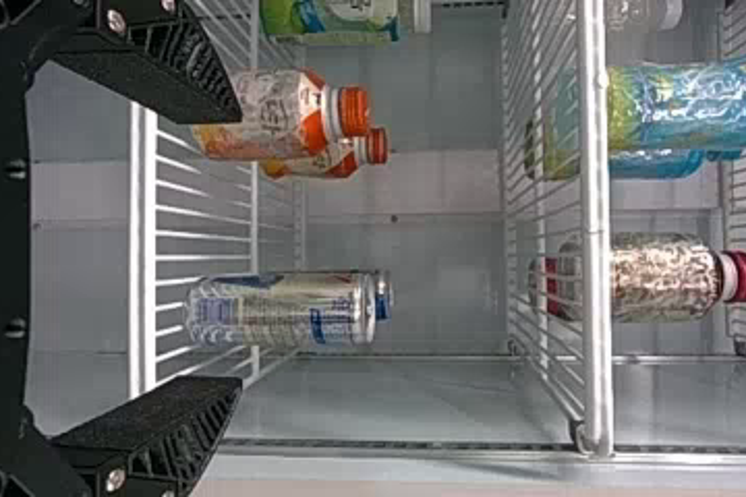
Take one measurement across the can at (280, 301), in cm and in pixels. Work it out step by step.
Real size ≈ 5.3 cm
Endpoints: (280, 274), (280, 346)
Apparent size = 346 - 274 = 72 px
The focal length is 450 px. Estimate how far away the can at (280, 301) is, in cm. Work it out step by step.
Depth = focal length * real size / apparent size = 450 * 5.3 / 72 = 33.1 cm
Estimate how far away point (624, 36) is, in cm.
44.9
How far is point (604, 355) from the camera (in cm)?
25.8
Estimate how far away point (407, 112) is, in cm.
61.6
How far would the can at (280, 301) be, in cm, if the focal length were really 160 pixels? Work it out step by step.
Depth = focal length * real size / apparent size = 160 * 5.3 / 72 = 11.8 cm
